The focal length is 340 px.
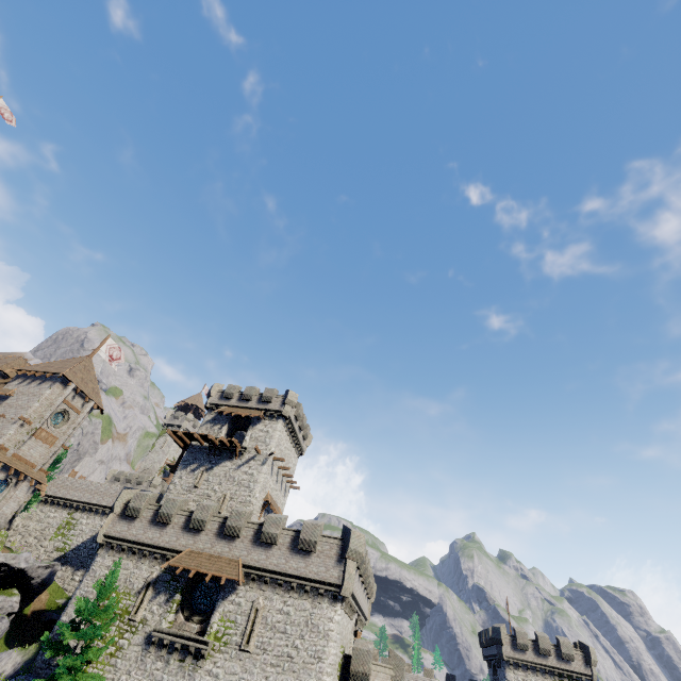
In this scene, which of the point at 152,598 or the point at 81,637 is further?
the point at 152,598

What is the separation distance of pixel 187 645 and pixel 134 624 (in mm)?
4559

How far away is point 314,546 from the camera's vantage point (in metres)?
24.7

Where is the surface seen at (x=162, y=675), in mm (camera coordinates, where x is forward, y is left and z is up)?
(21391, 11197, -21023)

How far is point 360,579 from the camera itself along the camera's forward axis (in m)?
28.9

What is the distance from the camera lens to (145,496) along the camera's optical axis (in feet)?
94.0

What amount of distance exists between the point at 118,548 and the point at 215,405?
17.3 metres

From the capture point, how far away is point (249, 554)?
990 inches

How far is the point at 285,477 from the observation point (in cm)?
4188

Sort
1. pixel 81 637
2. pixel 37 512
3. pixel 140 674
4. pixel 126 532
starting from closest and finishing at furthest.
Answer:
pixel 81 637 → pixel 140 674 → pixel 126 532 → pixel 37 512

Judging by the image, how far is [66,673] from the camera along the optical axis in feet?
60.9

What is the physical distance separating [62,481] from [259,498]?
102 feet

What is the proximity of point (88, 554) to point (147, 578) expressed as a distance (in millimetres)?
21649

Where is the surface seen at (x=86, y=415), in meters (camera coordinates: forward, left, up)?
(39.62, 29.53, -8.73)

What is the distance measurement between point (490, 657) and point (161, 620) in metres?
47.6

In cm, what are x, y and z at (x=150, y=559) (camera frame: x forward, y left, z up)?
(2609, 1456, -1676)

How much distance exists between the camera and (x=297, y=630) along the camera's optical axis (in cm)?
2214

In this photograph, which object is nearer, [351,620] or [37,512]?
[351,620]

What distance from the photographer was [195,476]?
119 ft

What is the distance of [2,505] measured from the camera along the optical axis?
31.7m

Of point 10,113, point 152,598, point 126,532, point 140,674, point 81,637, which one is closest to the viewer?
point 81,637

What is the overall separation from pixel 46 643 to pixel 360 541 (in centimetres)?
1939
